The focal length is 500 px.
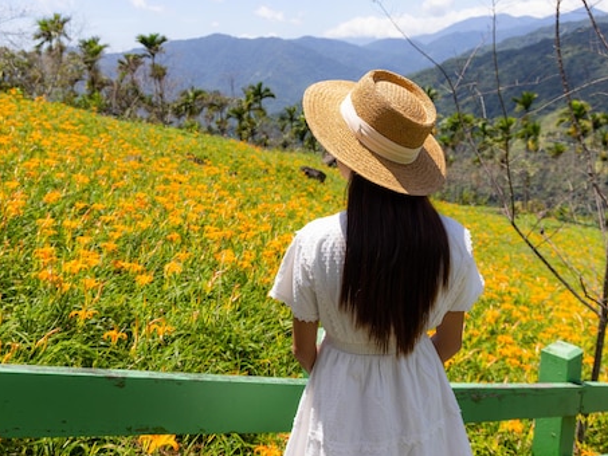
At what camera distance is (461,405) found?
162 centimetres

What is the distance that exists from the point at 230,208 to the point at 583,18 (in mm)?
2862

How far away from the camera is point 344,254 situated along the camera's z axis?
1.13 m

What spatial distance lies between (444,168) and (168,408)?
86cm

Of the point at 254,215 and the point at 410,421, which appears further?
the point at 254,215

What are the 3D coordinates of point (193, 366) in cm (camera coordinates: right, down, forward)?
(-47, 59, 214)

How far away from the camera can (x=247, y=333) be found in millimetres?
2526

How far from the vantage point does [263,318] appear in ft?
9.27

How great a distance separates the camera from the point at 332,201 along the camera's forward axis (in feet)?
29.5

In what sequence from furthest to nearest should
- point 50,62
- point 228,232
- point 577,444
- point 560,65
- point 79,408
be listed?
point 50,62 → point 228,232 → point 577,444 → point 560,65 → point 79,408

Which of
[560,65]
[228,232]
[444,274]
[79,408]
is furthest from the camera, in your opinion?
[228,232]

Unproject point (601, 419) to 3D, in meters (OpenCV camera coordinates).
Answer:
(1.84, 1.18, 3.25)

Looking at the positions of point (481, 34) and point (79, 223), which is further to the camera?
point (79, 223)

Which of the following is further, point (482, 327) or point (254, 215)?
point (254, 215)

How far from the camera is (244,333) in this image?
252 centimetres

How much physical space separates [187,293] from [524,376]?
2351 millimetres

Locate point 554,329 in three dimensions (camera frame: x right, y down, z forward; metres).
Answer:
(2.22, 0.90, 4.62)

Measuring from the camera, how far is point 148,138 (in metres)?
8.93

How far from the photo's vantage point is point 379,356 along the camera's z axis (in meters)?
1.25

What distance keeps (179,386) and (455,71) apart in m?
1.90

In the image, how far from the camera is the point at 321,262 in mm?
1136

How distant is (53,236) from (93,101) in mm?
19074

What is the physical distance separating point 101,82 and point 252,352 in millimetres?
33579
